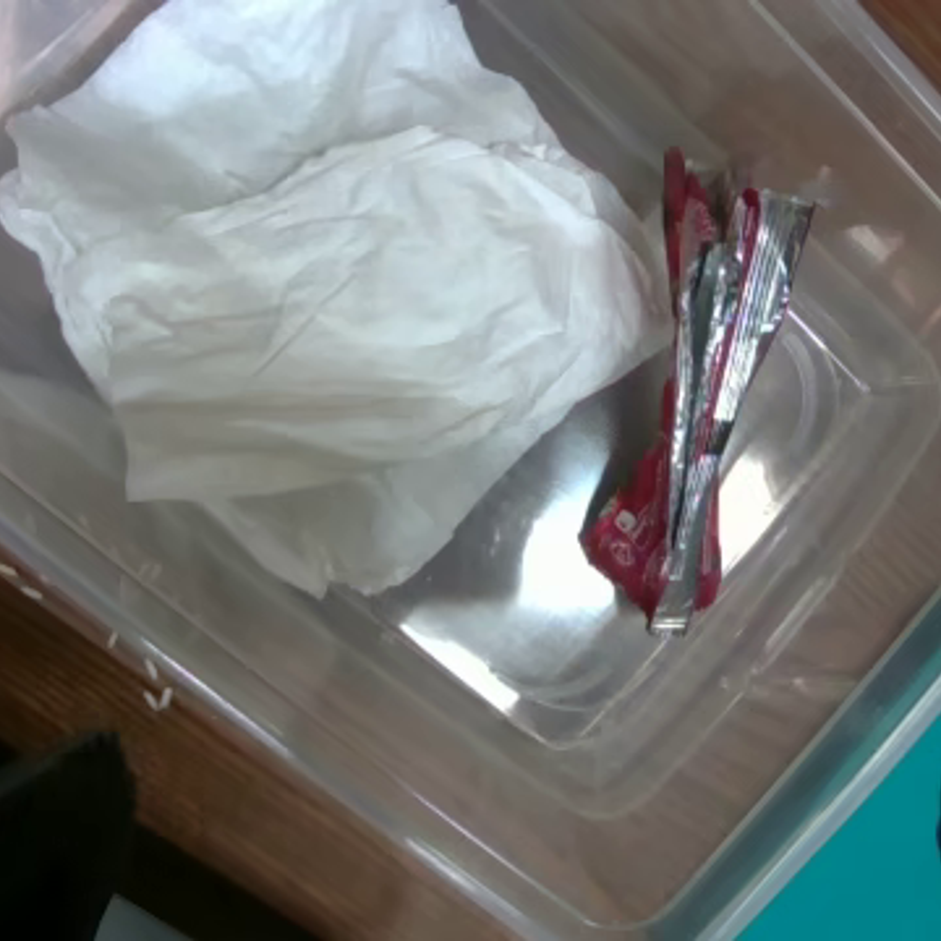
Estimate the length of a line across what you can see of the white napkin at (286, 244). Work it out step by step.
Real span ≈ 15.5 cm
Edges: (115, 50), (493, 480)
Span in pixels = √((493 - 115)² + (480 - 50)²) = 573 px
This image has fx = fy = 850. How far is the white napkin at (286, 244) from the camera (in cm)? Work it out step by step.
Distance from the camera = focal length · real span / span in pixels = 850 · 15.5 / 573 = 23.0 cm
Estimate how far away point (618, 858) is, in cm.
28.4
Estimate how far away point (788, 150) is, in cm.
22.6
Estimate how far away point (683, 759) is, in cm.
28.4
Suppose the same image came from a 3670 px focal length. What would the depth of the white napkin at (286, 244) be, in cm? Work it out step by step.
Distance from the camera = focal length · real span / span in pixels = 3670 · 15.5 / 573 = 99.3 cm
